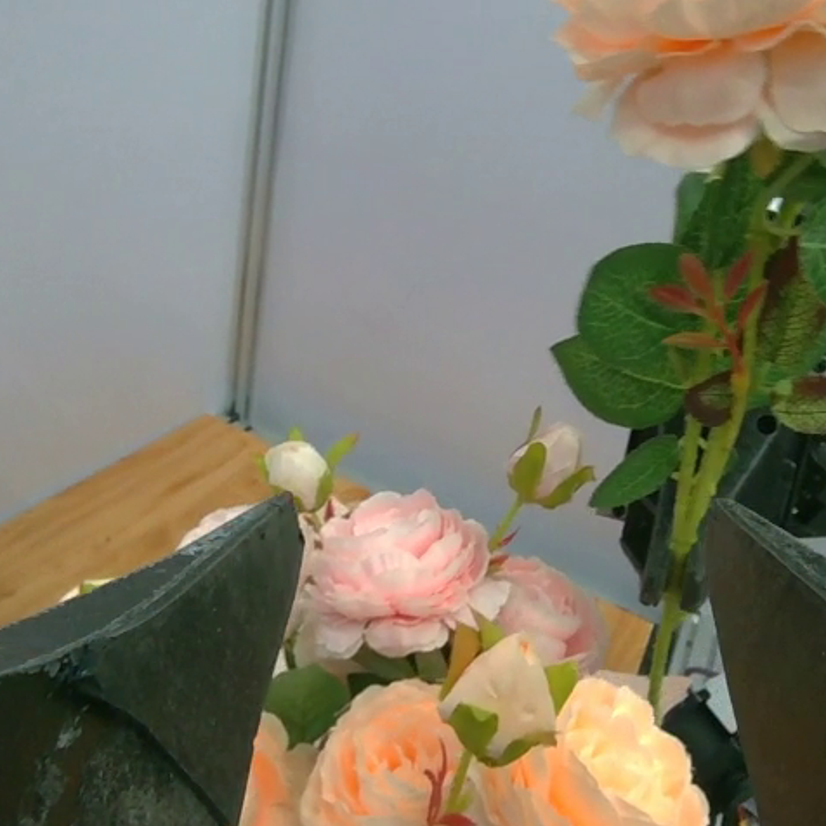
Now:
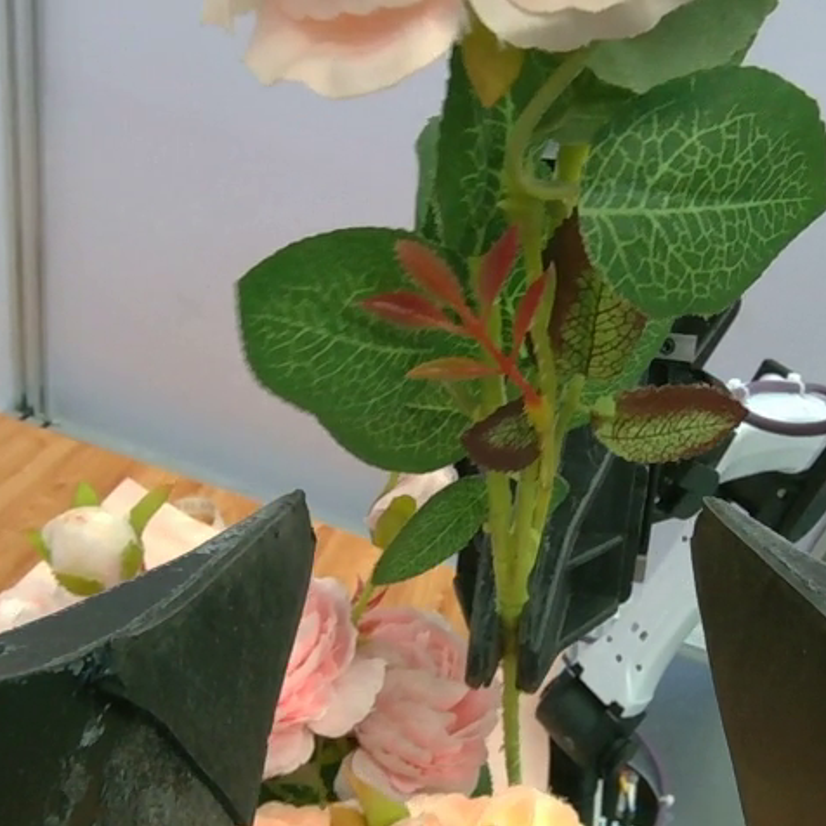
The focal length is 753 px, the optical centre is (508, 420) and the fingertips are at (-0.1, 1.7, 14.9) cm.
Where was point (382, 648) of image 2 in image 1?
[508, 580]
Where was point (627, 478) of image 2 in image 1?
[776, 469]
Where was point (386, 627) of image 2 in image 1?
[512, 571]
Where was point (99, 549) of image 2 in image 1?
[304, 473]
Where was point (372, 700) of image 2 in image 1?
[497, 610]
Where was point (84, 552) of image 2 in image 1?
[292, 474]
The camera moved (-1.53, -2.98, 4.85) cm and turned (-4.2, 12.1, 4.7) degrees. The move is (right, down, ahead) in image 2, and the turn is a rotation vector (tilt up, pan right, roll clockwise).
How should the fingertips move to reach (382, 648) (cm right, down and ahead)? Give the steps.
In image 1: (508, 580)
Lens distortion: small
Corrected for the turn = (508, 580) rotated by (4.2, -12.1, -4.7) degrees = (359, 532)
Parallax in y = 532 − 648 = -116 px
Pixels from centre = 532 − 420 = 112 px
Depth = (focal length × move down − pixels from centre × move ahead) ÷ parallax = (753 × (-2.98) − 112 × 4.85) ÷ (-116) = (-2243.94 − 543.2) ÷ (-116) = -2787.14 ÷ (-116) = 24.0 cm
Right of the camera = (x − centre x) × depth ÷ focal length = (382 − 508) × 24.0 ÷ 753 = -4.0 cm
Down from the camera = (y − centre y) × depth ÷ focal length = (648 − 420) × 24.0 ÷ 753 = 7.3 cm
Offset = (right, down, depth) − fingertips = (-4.0, 7.3, 24.0) − (-0.1, 1.7, 14.9) = (-3.9, 5.6, 9.1) cm
Would the fingertips close on that exact spot? no
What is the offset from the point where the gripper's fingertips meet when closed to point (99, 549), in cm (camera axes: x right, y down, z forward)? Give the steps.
In image 1: (304, 473)
Lens distortion: small
Corrected for the turn = (304, 473) rotated by (4.2, -12.1, -4.7) degrees = (125, 444)
Parallax in y = 444 − 549 = -105 px
Pixels from centre = 444 − 420 = 24 px
Depth = (focal length × move down − pixels from centre × move ahead) ÷ parallax = (753 × (-2.98) − 24 × 4.85) ÷ (-105) = (-2243.94 − 116.4) ÷ (-105) = -2360.34 ÷ (-105) = 22.5 cm
Right of the camera = (x − centre x) × depth ÷ focal length = (99 − 508) × 22.5 ÷ 753 = -12.2 cm
Down from the camera = (y − centre y) × depth ÷ focal length = (549 − 420) × 22.5 ÷ 753 = 3.9 cm
Offset = (right, down, depth) − fingertips = (-12.2, 3.9, 22.5) − (-0.1, 1.7, 14.9) = (-12.1, 2.2, 7.6) cm
Would the fingertips close on that exact spot? no
